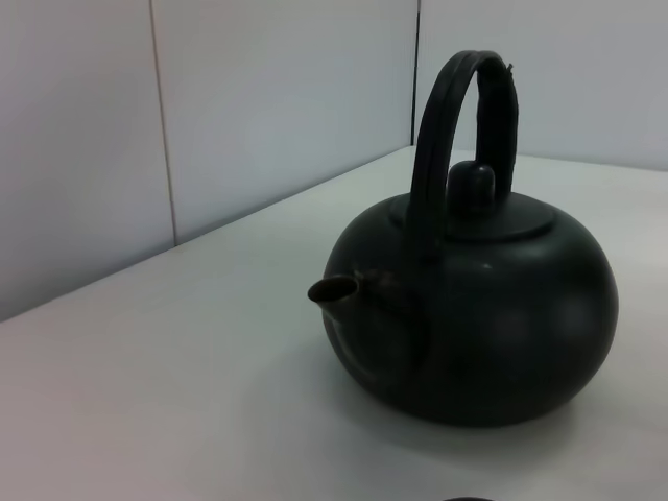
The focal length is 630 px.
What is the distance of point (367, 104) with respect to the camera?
727mm

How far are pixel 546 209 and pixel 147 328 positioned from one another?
0.766 feet

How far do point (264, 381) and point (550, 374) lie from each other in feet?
0.460

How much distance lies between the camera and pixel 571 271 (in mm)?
262

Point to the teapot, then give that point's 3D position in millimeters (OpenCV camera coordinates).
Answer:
(470,307), at (57, 21, 252)

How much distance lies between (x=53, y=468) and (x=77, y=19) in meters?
0.276

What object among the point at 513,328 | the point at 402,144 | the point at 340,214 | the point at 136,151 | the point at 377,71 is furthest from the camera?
the point at 402,144

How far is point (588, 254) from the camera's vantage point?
0.273 m

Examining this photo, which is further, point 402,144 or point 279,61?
point 402,144

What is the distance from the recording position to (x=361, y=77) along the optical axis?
70.1cm

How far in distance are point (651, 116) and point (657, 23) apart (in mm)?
95

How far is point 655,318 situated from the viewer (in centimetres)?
38.0

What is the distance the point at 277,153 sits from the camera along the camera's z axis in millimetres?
603

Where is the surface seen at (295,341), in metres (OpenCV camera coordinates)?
(-0.018, 0.051, 0.361)

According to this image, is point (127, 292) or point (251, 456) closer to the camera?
point (251, 456)

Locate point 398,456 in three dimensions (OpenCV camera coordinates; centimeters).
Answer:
(3.0, 8.6, 27.1)

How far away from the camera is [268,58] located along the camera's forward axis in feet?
1.847

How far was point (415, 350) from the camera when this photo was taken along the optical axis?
0.849 feet
